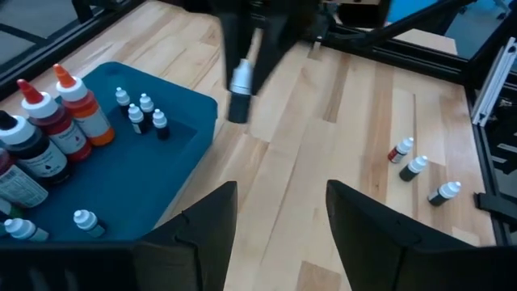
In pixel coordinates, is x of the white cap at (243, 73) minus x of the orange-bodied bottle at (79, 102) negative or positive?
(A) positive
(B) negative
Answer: (A) positive
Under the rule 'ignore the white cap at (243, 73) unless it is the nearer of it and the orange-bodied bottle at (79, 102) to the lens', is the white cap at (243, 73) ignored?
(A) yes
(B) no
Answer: (B) no
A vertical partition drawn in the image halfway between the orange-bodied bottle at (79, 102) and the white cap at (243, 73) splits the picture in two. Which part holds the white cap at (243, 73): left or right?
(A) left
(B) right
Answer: (B) right
